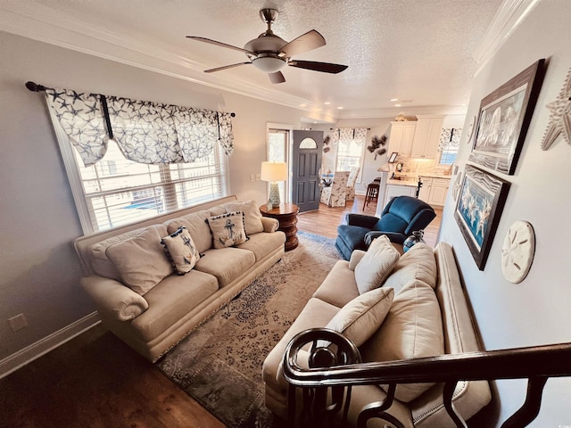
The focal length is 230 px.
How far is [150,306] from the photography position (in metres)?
1.85

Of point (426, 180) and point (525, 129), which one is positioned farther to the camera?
point (426, 180)

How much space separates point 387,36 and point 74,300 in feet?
12.3

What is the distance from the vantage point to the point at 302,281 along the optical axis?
2979 millimetres

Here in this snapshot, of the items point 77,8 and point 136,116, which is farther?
point 136,116

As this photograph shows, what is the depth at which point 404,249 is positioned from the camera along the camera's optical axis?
259cm

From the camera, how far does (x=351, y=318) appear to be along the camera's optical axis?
48.8 inches

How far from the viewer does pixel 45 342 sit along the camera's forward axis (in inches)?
78.0

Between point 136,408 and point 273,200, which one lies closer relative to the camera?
point 136,408

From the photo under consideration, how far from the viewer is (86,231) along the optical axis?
2.19 meters

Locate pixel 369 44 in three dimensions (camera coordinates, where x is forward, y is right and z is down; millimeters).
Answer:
(2127, 793, -1598)

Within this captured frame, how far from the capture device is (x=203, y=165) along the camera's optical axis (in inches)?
134

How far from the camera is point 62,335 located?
2.07m

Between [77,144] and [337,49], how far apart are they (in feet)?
8.48

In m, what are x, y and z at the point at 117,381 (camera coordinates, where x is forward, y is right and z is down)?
(1.72, -1.28, 1.27)

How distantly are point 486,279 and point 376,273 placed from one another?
29.7 inches

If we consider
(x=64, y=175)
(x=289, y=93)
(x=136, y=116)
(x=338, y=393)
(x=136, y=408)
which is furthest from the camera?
(x=289, y=93)

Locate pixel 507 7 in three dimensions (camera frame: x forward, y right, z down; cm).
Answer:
(144, 141, -131)

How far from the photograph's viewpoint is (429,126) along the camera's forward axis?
18.3ft

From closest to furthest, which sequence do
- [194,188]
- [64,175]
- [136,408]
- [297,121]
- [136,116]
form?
[136,408] → [64,175] → [136,116] → [194,188] → [297,121]

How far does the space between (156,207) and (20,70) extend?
5.14 feet

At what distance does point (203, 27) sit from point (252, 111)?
6.52ft

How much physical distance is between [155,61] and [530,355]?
333cm
